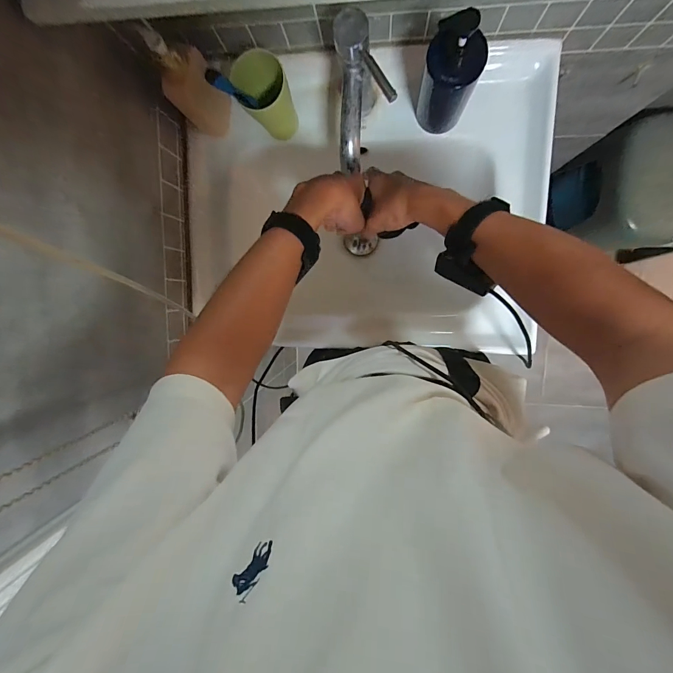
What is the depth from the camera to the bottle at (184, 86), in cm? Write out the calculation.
Edges: (145, 21), (222, 137)
Physical size across the view ≈ 19.7 cm
Apparent size = √((222 - 145)² + (137 - 21)²) = 139 px
Focal length ≈ 350 px
Depth = focal length · physical size / apparent size = 350 · 19.7 / 139 = 49.6 cm
